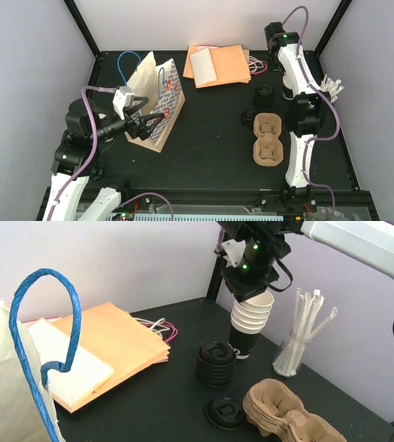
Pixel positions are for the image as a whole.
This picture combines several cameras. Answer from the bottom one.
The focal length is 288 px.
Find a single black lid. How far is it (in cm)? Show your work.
Position in the image: (225, 412)
Endpoints: (212, 400), (238, 426)
Span in the image = √((238 - 212)² + (426 - 400)²) = 37 px
Real span ≈ 7.5 cm
Distance = focal length · real span / span in the image = 288 · 7.5 / 37 = 58.4 cm
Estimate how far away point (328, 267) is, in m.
0.782
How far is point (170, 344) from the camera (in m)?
0.743
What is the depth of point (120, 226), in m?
0.647
